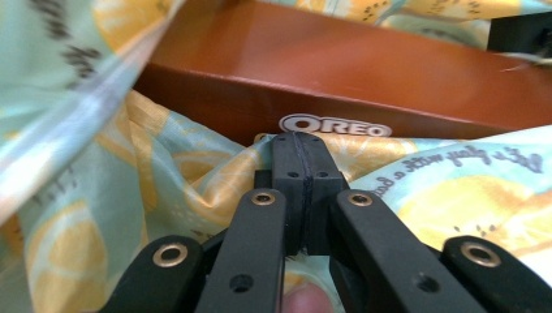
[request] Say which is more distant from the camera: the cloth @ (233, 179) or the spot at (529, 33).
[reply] the spot at (529, 33)
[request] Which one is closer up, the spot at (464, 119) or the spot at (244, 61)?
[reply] the spot at (244, 61)
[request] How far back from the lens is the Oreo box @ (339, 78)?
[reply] 0.115 m
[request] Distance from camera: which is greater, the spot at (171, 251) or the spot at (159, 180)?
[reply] the spot at (159, 180)
